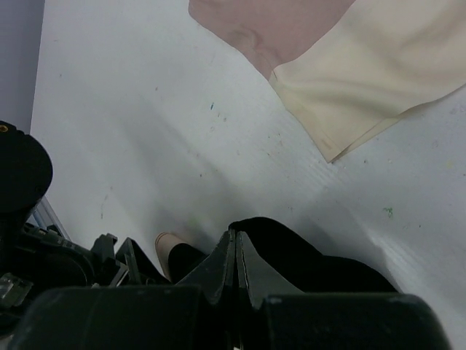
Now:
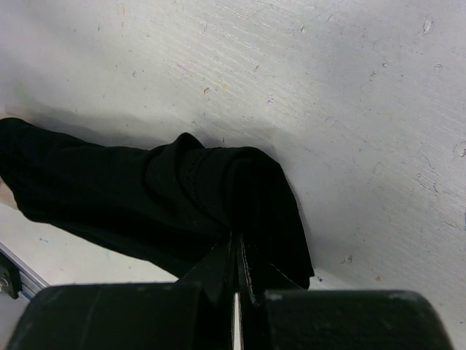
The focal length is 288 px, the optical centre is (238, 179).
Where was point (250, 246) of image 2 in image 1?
on the gripper
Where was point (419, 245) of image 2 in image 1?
out of view
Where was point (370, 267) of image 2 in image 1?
out of view
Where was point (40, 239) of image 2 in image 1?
hidden
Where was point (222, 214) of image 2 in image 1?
out of view
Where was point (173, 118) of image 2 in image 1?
hidden
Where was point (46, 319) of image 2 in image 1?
on the gripper
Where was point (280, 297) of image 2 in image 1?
on the gripper
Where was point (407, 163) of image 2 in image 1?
out of view
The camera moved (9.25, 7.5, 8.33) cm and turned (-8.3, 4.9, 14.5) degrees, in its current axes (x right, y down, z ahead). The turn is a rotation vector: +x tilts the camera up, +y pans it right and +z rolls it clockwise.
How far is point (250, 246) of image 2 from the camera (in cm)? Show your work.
In image 1: it moves with the camera, so can't triangulate
Depth ~ 11.6 cm
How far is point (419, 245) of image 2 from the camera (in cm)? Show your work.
In image 1: out of view, so can't triangulate
Depth ~ 11.4 cm
